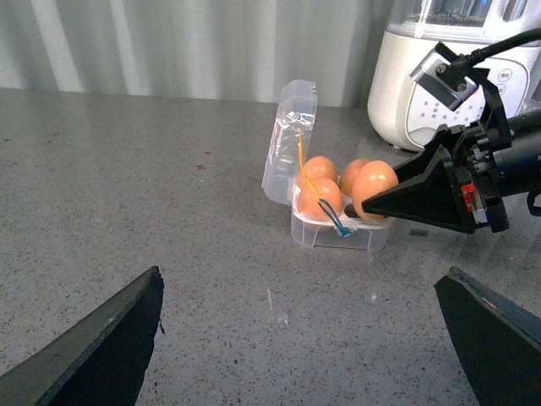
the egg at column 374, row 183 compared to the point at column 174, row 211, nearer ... the egg at column 374, row 183
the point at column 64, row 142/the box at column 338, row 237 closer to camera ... the box at column 338, row 237
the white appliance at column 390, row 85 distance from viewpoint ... 496 millimetres
